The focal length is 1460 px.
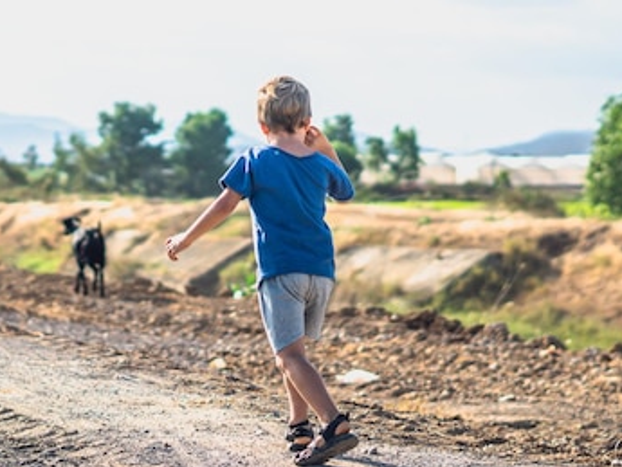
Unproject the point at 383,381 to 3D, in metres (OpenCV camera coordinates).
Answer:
(0.80, 1.65, 16.46)

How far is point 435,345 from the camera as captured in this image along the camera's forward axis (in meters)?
21.4

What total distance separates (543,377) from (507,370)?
49cm

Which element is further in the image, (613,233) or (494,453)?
(613,233)

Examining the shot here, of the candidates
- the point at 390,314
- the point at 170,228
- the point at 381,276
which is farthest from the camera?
the point at 170,228

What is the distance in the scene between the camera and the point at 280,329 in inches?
333

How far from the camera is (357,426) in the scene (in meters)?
10.6

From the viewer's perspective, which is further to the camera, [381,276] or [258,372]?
[381,276]

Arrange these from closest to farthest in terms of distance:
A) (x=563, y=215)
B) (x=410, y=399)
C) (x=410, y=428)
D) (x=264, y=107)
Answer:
1. (x=264, y=107)
2. (x=410, y=428)
3. (x=410, y=399)
4. (x=563, y=215)

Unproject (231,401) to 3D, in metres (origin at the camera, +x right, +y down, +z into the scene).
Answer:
(-0.62, 1.30, 11.36)

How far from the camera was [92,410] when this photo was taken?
1059cm

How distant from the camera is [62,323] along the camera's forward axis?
22.4 metres

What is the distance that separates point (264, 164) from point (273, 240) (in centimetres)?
44

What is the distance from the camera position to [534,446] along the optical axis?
10604 millimetres

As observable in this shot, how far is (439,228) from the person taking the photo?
3497 cm

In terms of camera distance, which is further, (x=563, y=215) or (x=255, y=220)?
(x=563, y=215)

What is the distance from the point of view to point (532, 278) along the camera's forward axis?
102 ft

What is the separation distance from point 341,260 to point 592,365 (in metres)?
14.6

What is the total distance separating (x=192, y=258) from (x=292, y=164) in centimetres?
2841

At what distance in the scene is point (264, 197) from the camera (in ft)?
27.8

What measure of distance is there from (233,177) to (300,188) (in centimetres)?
39

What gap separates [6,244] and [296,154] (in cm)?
4167

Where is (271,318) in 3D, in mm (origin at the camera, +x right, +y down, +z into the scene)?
(-230, 491, 8505)
